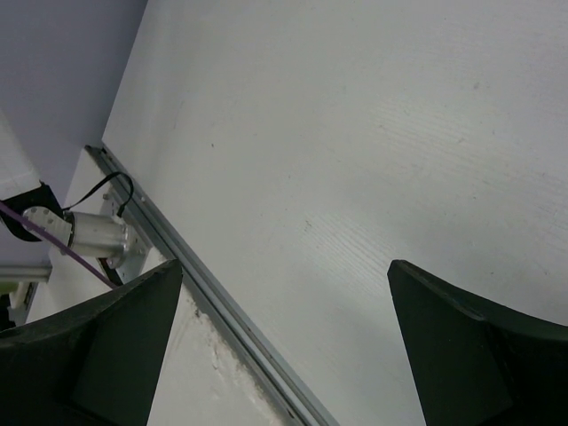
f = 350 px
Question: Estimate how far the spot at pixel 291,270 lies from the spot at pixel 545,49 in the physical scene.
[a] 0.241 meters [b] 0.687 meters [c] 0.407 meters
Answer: a

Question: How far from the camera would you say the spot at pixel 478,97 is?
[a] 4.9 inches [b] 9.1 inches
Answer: b

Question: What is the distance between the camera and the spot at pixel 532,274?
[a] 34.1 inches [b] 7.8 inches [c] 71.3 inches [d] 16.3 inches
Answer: b

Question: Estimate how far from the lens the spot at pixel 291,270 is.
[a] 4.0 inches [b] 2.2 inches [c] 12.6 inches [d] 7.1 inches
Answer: c

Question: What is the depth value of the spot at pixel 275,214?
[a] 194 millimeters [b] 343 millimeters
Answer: b

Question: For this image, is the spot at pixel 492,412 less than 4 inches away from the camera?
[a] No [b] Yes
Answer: b

